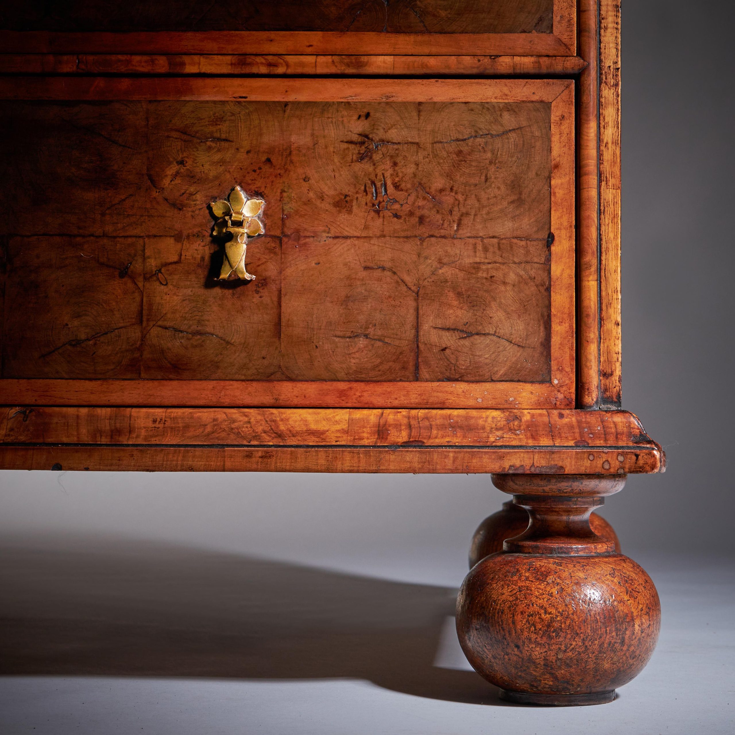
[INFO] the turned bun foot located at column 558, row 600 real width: 12.7 cm
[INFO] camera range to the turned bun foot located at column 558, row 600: 93.8 cm
